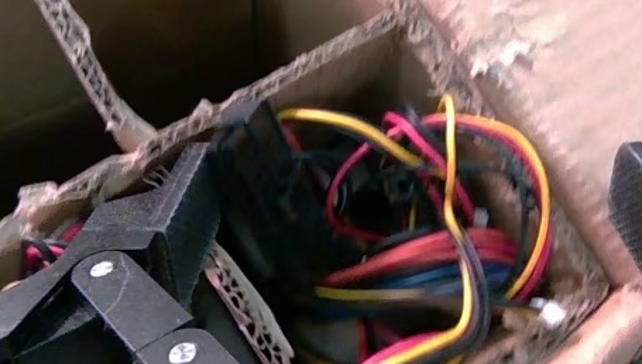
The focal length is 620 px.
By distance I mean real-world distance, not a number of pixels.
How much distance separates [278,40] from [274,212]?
0.387 ft

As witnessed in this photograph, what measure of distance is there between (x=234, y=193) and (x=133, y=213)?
30 millimetres

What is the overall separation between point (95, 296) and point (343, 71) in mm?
82

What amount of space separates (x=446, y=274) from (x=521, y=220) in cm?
2.2

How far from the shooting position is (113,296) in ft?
0.317

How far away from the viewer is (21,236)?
5.24 inches

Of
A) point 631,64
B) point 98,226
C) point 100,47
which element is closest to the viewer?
point 98,226

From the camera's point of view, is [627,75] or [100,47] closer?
[627,75]

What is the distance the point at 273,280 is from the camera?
153 millimetres

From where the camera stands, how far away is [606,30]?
0.162 meters

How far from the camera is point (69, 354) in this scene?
0.100 metres

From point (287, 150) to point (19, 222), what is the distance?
0.058m

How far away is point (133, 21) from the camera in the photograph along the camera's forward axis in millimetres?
227

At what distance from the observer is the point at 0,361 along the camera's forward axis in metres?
0.092

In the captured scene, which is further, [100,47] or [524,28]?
[100,47]

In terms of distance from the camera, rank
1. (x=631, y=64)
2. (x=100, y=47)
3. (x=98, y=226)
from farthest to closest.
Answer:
(x=100, y=47)
(x=631, y=64)
(x=98, y=226)

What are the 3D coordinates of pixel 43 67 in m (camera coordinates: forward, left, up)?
(0.225, 0.099, 0.041)

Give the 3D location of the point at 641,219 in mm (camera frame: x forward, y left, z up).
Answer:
(125, -67, -8)

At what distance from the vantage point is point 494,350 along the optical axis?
5.41 inches

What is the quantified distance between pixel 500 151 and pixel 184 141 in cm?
7.3

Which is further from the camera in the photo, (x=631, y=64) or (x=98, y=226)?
(x=631, y=64)

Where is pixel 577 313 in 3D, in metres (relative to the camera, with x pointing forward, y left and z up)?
(0.138, -0.058, -0.030)

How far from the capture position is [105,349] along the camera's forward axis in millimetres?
104
